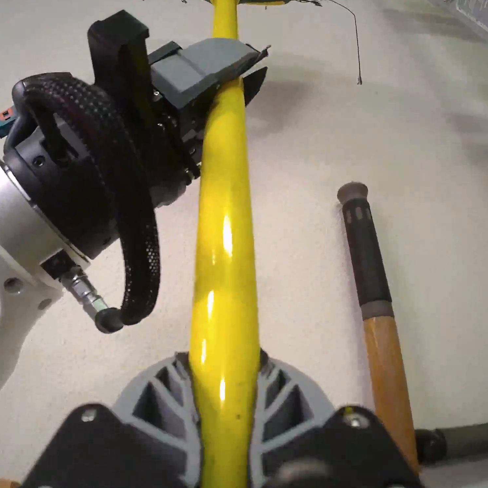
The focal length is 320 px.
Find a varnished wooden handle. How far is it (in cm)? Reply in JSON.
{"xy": [390, 389], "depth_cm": 29.4}
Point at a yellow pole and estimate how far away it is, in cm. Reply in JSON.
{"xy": [223, 443], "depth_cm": 9.8}
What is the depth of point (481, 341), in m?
0.356
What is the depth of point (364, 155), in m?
0.472
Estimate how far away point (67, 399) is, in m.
0.354
